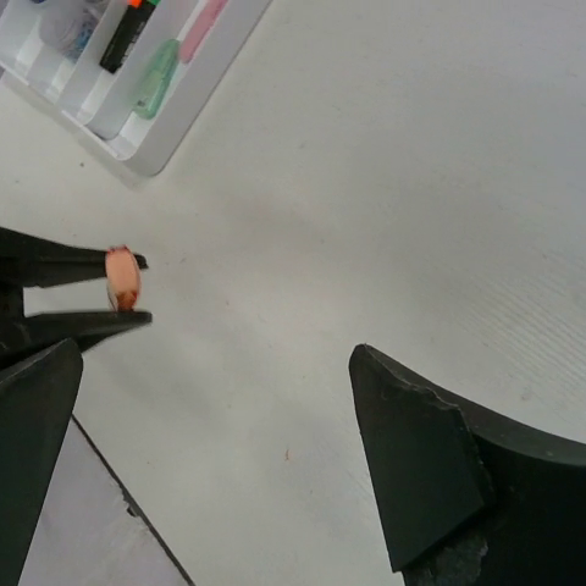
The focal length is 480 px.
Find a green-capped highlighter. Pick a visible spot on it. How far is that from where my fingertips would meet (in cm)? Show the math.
Where the fingertips would meet: pixel (214, 353), depth ≈ 14.9 cm
Green-capped highlighter: pixel (151, 92), depth ≈ 49.5 cm
Ahead = object depth - fingertip depth = 49.5 - 14.9 = 34.6 cm
Right of the fingertips ≈ -8.0 cm
Down from the fingertips ≈ -23.3 cm
Total distance = sqrt(ahead^2 + right^2 + down^2) = sqrt(34.6^2 + (-8.0)^2 + (-23.3)^2) = 42.5 cm
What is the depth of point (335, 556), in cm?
34.8
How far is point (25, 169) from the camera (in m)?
0.610
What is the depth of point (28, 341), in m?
0.218
